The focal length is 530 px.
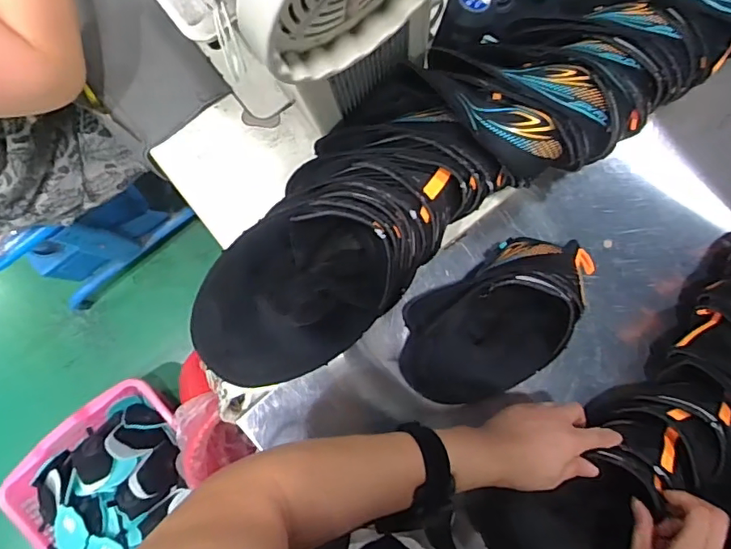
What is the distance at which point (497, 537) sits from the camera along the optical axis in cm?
58.3

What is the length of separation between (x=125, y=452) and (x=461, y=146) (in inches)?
38.37

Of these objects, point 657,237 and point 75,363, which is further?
point 75,363

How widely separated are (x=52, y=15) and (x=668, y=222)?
70.7 centimetres

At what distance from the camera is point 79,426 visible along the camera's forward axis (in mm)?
1150

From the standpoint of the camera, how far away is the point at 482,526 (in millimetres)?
591

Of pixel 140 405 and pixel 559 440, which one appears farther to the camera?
pixel 140 405

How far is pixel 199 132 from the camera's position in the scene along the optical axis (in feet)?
1.94

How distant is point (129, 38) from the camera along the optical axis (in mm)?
590

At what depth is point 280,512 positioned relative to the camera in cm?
34.8

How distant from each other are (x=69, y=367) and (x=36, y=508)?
37.0 cm

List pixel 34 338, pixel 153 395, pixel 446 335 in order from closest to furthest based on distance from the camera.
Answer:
pixel 446 335 → pixel 153 395 → pixel 34 338

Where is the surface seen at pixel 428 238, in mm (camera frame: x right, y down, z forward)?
(60, -34, 503)

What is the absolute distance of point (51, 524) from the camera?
3.658 ft

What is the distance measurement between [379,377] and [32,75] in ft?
1.50

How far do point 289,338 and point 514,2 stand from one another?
1.487ft

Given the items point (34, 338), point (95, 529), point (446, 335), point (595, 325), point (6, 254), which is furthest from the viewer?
point (34, 338)

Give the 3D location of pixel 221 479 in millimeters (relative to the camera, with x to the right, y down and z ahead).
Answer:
(-91, 129, 337)

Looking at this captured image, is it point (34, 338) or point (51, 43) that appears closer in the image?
point (51, 43)

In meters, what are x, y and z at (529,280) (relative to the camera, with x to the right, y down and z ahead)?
(0.162, 0.006, 0.521)

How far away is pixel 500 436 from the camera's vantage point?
1.533 feet

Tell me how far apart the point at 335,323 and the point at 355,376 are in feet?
0.53

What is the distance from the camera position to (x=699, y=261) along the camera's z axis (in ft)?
2.15
